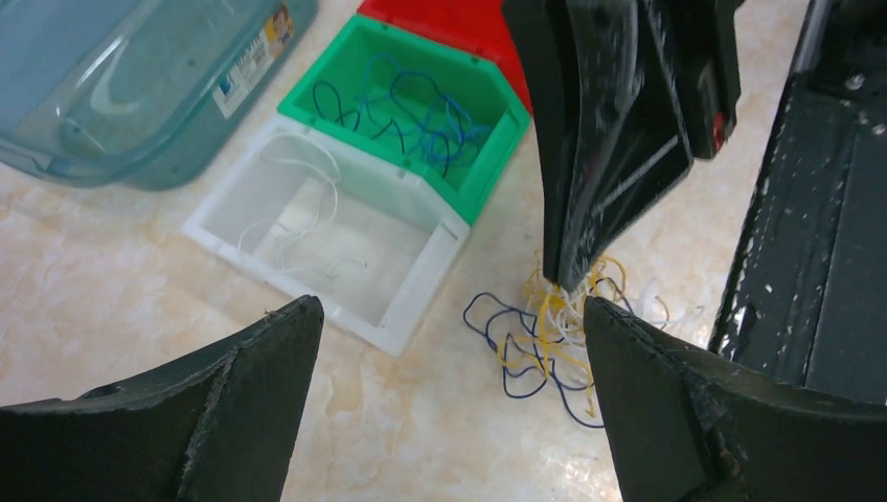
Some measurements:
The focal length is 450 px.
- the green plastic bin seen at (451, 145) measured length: 0.18 m.
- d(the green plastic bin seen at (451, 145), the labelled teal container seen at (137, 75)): 0.37 m.
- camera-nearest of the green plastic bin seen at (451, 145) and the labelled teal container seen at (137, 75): The green plastic bin.
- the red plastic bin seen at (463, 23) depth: 0.48 m.
